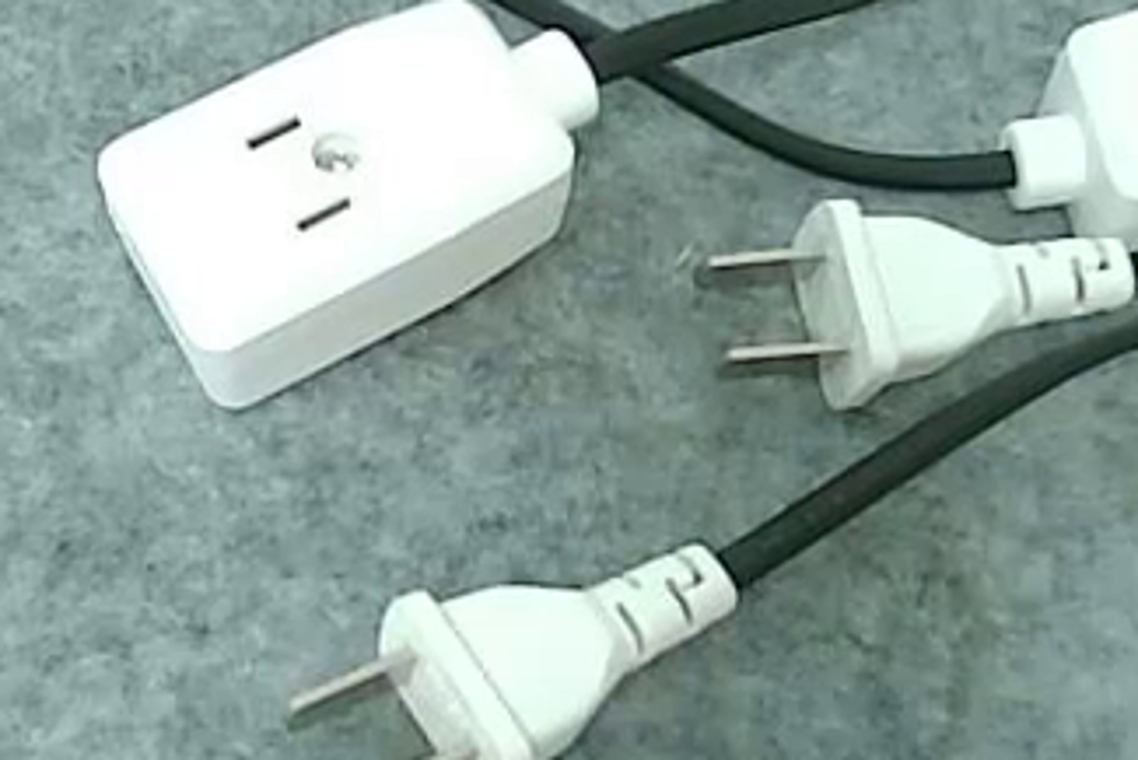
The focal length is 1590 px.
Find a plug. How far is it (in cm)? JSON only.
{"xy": [505, 670], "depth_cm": 15.0}
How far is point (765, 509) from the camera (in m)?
0.168
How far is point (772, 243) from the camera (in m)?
0.177
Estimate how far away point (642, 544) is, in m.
0.165
